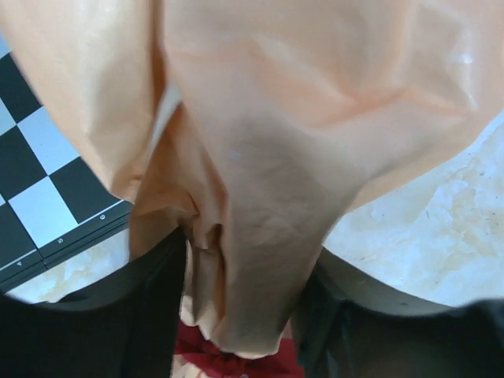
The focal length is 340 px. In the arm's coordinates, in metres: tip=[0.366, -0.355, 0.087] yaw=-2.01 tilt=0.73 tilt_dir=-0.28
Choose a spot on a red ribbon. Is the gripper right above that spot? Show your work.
Red ribbon: pixel (211, 356)
Where the gripper would land: (238, 233)
Error right in the picture ≈ -0.015 m
Error up in the picture ≈ -0.067 m
Picture right, in the arm's axes = (cos(yaw), sin(yaw)) = (cos(-2.01), sin(-2.01)) = (-0.425, -0.905)
Picture up, in the arm's axes = (-sin(yaw), cos(yaw)) = (0.905, -0.425)
Move = error right × picture right + error up × picture up = -0.015 × (-0.425, -0.905) + (-0.067) × (0.905, -0.425) = (-0.054, 0.042) m
Target = tip + move = (0.366, -0.355) + (-0.054, 0.042) = (0.312, -0.313) m
Length of the move = √((-0.054)² + 0.042²) = 0.068 m
Lined up (within 0.02 m)? 0.068 ≥ 0.02, so no
